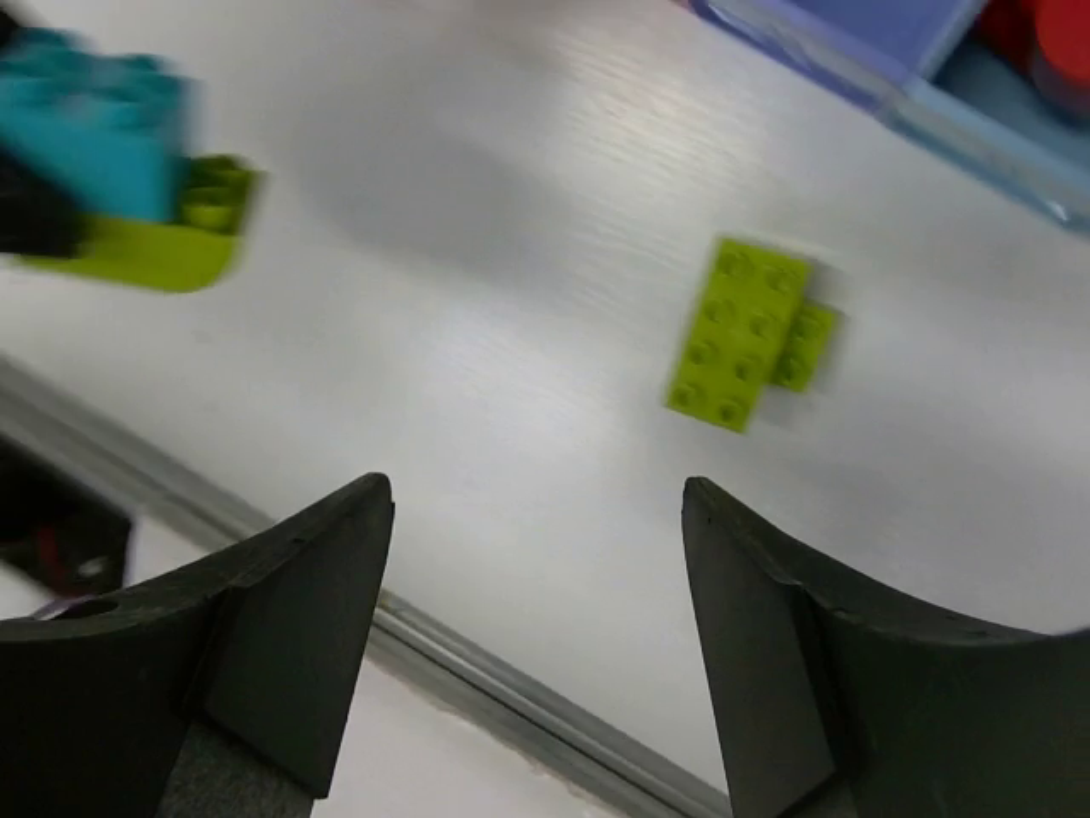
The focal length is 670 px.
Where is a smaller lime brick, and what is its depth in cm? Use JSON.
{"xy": [814, 322], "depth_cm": 24.0}
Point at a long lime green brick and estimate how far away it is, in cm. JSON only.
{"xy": [751, 299], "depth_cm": 23.2}
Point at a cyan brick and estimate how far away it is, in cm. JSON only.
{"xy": [96, 123], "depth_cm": 13.2}
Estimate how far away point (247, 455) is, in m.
0.381
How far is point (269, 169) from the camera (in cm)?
32.5
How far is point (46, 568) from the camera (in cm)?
45.6
